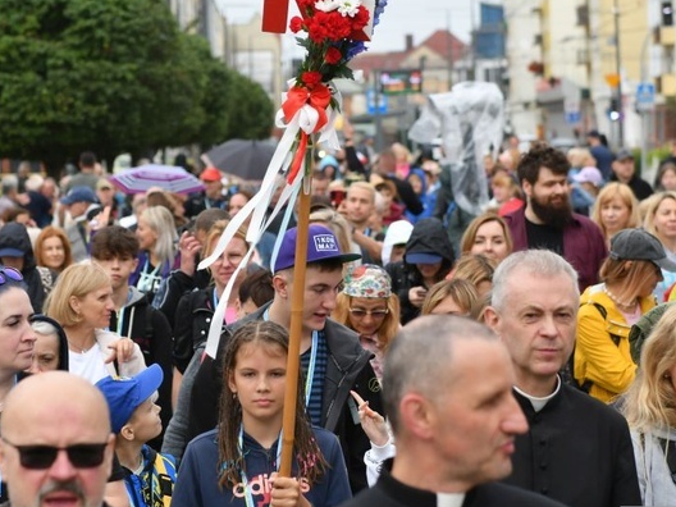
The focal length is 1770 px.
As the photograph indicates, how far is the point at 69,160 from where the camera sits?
4143cm

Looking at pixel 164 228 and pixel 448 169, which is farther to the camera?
pixel 448 169

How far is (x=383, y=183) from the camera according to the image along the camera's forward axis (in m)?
17.5

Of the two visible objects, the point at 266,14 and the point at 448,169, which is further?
the point at 448,169

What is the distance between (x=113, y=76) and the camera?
3922 cm

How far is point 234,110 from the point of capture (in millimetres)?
73853

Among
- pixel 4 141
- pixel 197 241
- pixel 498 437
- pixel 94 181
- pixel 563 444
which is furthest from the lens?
pixel 4 141

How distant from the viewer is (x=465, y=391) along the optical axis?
3751mm

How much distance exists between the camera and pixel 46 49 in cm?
3949

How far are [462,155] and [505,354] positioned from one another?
46.0ft

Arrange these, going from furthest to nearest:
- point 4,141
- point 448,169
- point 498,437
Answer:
point 4,141, point 448,169, point 498,437

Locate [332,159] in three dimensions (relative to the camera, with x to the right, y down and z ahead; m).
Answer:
(-0.08, -1.31, 24.57)

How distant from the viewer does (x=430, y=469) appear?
12.4 feet

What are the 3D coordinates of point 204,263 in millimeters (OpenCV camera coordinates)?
(-452, 33, 5980)

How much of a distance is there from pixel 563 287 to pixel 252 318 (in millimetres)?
2122

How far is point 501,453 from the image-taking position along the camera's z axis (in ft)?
12.4

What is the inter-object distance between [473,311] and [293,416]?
4.99 feet

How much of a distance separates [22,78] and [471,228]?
1154 inches

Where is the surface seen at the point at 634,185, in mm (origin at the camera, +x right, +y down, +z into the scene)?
(3292, -762, 19750)

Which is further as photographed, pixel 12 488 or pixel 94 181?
pixel 94 181

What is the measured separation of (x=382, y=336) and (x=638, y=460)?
8.96ft

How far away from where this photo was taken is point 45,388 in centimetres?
402

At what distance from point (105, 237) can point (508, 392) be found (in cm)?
671
